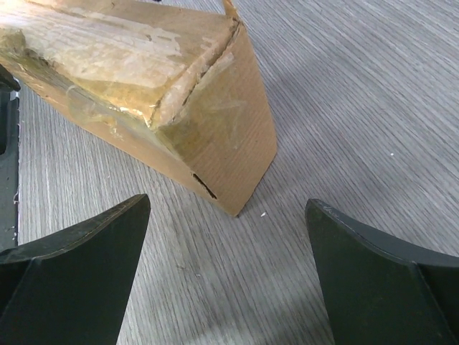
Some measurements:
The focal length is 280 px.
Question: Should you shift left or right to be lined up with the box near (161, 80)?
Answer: left

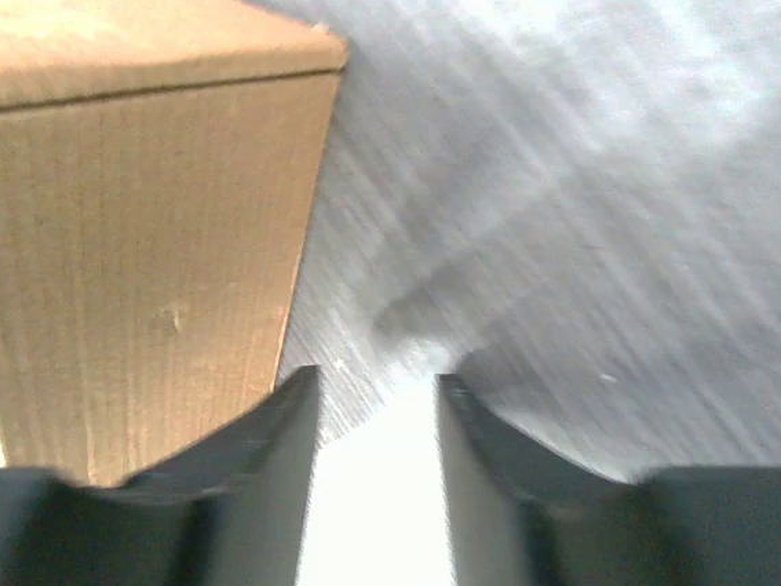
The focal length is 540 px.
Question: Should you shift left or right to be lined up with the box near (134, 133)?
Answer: left

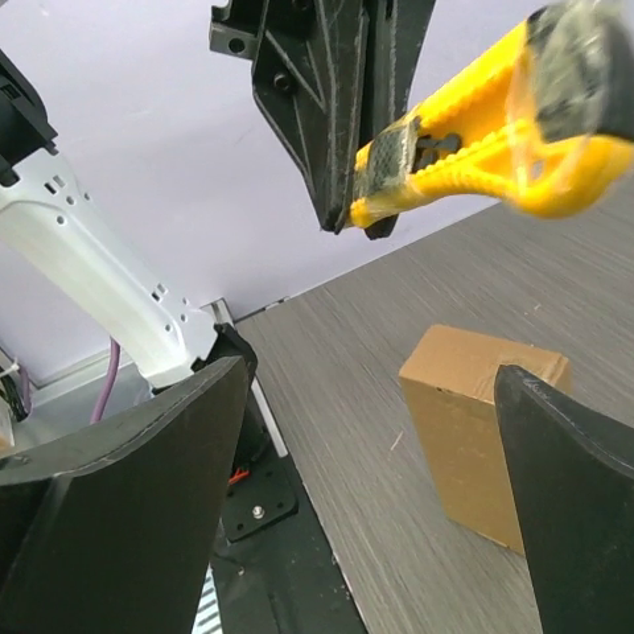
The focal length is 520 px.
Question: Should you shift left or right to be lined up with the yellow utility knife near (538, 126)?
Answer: right

